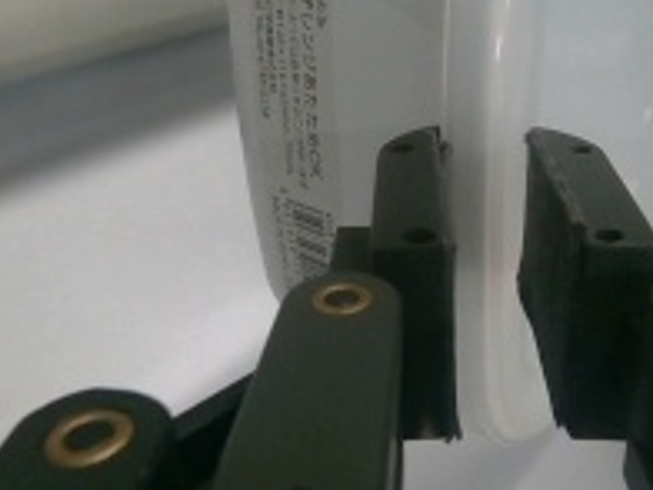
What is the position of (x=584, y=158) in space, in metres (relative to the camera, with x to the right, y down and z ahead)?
(0.037, -0.012, 0.098)

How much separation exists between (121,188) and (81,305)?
0.169 feet

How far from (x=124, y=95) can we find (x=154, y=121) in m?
0.02

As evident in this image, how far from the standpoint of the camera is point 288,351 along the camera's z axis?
2.70 inches

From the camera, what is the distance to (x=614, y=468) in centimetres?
32.2

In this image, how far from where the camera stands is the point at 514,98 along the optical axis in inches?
4.36

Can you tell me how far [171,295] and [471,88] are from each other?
0.20 meters

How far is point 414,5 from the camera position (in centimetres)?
12.1

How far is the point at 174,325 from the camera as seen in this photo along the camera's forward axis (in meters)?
0.28

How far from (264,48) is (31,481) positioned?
118mm

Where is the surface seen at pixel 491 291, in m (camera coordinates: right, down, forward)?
(0.028, 0.008, 0.120)

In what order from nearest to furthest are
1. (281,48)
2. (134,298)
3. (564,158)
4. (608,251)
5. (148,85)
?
(608,251) → (564,158) → (281,48) → (134,298) → (148,85)

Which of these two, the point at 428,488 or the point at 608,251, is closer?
the point at 608,251

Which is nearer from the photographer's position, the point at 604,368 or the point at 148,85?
the point at 604,368

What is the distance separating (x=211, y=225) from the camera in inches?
11.98

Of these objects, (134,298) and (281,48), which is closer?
(281,48)

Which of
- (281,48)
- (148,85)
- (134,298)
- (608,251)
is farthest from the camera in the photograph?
(148,85)

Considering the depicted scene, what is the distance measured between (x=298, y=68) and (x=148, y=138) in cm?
17.2

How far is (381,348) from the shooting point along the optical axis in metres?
0.07

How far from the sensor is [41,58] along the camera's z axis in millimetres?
299

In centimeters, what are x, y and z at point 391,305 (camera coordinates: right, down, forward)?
(0.7, 0.6, 7.4)

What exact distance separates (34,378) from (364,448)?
0.720ft

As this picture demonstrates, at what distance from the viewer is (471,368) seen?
125mm
